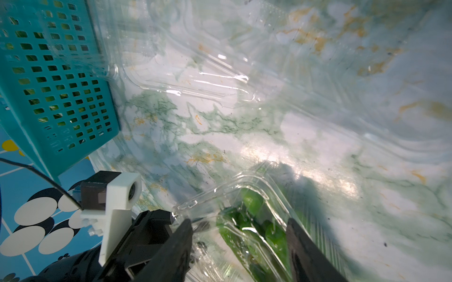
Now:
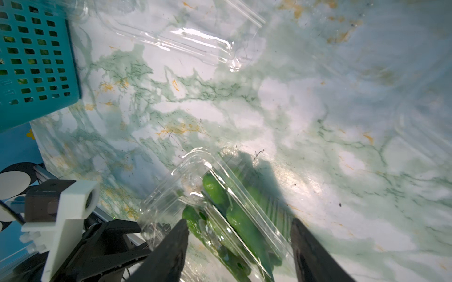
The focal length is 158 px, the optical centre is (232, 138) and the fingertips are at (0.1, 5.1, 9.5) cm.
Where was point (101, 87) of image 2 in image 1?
[135, 121]
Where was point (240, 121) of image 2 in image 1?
[264, 153]
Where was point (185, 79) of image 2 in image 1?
[206, 114]
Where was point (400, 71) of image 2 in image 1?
out of view
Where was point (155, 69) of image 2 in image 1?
[179, 105]
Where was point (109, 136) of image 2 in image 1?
[145, 162]
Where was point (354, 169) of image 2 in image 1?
[401, 209]
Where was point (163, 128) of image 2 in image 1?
[191, 157]
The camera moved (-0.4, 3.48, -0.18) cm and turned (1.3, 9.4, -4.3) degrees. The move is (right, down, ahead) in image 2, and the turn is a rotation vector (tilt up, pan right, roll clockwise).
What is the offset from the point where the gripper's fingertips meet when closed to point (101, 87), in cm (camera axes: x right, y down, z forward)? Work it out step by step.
Same point in image 1: (135, 121)
Lens distortion: small, but non-square pixels can throw off triangulation
Depth ≈ 22.4 cm
Right of the camera ≈ -18.8 cm
Down from the camera ≈ -6.8 cm
Offset = (right, down, depth) - fingertips = (-18.8, -6.8, 22.4) - (0.1, 5.1, 9.5) = (-18.9, -11.9, 12.9) cm
If I closed now, would that point be between the fingertips? no
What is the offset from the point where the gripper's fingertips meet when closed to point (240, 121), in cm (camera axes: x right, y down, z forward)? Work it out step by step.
Same point in image 1: (264, 153)
Lens distortion: small
Corrected for the turn = (264, 153) rotated by (-1.3, -9.4, 4.3) degrees = (236, 158)
Disparity in y = 158 - 121 = 37 px
Pixels from centre = 158 - 138 = 20 px
Depth = (focal length × move down - pixels from centre × move ahead) / disparity = (158 × 3.48 - 20 × (-0.18)) / 37 = (549.84 - (-3.6)) / 37 = 553.44 / 37 = 15.0 cm
Right of the camera = (x - centre x) × depth / focal length = (240 - 232) × 15.0 / 158 = 0.8 cm
Down from the camera = (y - centre y) × depth / focal length = (121 - 138) × 15.0 / 158 = -1.6 cm
Offset = (right, down, depth) - fingertips = (0.8, -1.6, 15.0) - (0.1, 5.1, 9.5) = (0.7, -6.7, 5.5) cm
If I closed now, would that point be between the fingertips? no
